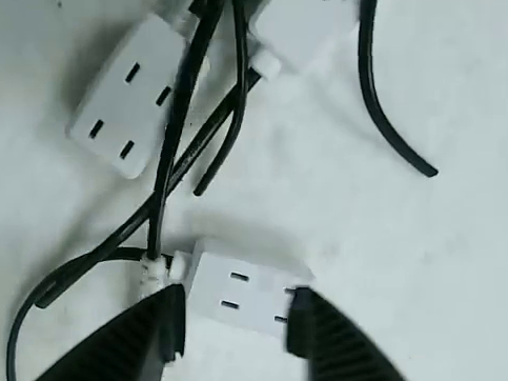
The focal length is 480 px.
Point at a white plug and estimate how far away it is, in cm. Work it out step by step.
Position in the image: (121, 114)
Edge pixels: (100, 156), (180, 36)
Apparent size = √((180 − 100)² + (156 − 36)²) = 144 px
Physical size ≈ 5.0 cm
Distance from the camera = focal length × physical size / apparent size = 480 × 5.0 / 144 = 16.7 cm
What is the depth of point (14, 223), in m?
0.186
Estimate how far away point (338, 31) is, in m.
0.156
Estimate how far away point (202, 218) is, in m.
0.192
